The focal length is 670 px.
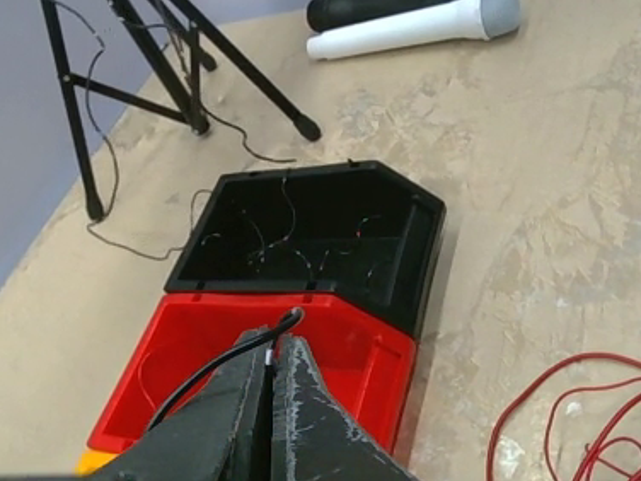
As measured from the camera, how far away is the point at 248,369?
0.386 ft

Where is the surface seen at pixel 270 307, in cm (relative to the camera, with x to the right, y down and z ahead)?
(-3.3, 4.4, 43.7)

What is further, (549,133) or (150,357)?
(549,133)

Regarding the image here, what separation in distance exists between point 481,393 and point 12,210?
1.932ft

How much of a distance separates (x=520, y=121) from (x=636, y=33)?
5.43 inches

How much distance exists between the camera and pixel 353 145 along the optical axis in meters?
0.639

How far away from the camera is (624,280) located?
0.437 meters

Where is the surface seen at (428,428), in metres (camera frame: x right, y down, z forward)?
(0.068, 0.119, 0.422)

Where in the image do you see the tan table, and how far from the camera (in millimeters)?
(573, 168), 516 millimeters

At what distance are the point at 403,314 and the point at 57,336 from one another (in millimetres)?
358

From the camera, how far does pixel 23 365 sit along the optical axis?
24.25 inches

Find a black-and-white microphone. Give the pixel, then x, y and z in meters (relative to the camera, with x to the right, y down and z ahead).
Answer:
[423, 17], at (0.105, -0.227, 0.678)

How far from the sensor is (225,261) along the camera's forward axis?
525 millimetres

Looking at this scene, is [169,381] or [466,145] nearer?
[169,381]

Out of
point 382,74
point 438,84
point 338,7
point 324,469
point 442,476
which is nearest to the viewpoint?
point 324,469

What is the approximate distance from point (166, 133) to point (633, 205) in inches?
20.85

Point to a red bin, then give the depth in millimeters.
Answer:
[360, 355], 447 millimeters

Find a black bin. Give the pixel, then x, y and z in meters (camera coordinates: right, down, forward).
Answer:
(423, 256), at (0.073, 0.011, 0.474)

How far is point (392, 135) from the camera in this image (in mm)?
627

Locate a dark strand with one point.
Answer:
[196, 377]

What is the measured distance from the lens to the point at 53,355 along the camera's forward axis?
1.993 feet

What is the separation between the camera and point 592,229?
47.2 cm
